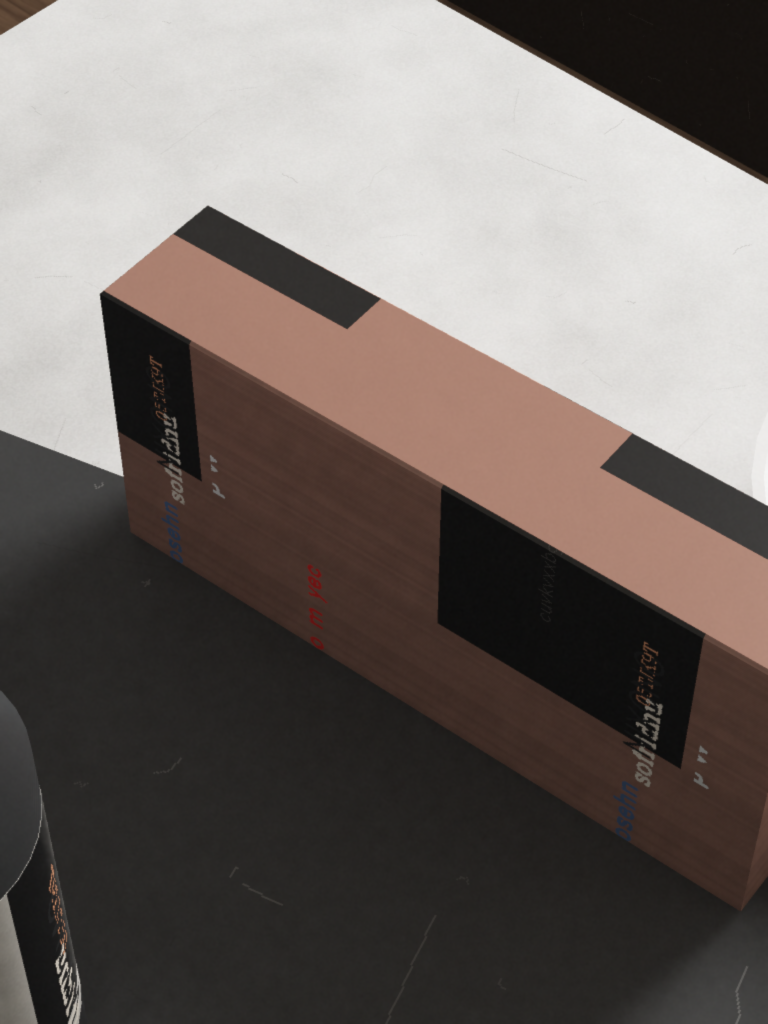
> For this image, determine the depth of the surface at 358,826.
537 mm
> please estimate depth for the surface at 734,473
609 mm
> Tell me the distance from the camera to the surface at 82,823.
537 mm
